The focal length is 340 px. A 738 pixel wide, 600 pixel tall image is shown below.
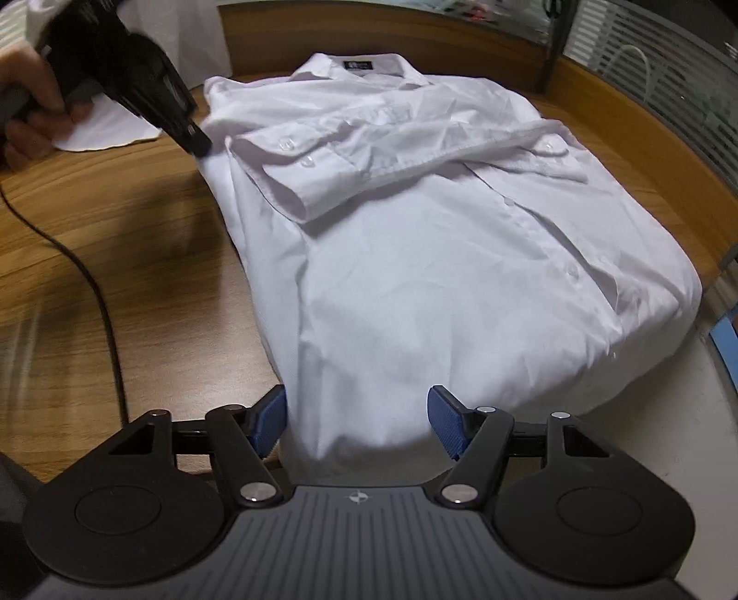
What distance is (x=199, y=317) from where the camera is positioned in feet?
0.647

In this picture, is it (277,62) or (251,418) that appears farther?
(277,62)

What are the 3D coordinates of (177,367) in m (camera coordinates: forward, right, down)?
(0.176, -0.113, 0.030)

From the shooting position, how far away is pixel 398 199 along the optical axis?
0.269m

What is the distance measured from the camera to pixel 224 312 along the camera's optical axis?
0.201 meters

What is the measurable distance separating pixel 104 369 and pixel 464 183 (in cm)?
32.8

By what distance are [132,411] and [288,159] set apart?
0.657ft

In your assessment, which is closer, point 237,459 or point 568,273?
point 237,459

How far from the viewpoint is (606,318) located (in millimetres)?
230

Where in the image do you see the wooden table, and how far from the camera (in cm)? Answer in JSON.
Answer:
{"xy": [116, 240], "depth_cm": 22.8}

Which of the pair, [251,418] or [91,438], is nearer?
[251,418]

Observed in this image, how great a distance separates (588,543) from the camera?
0.038m

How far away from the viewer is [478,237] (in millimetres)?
259

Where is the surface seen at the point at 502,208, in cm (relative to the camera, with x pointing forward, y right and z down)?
(28.6, 11.9, -9.8)

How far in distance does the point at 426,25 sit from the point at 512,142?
0.311 meters

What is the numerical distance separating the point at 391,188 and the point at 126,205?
0.252 metres

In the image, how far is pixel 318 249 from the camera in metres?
0.223

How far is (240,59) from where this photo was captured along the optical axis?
1.333 feet
